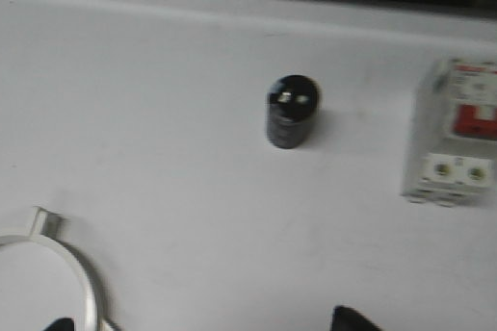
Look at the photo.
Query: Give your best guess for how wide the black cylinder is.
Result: I'd estimate 2.7cm.
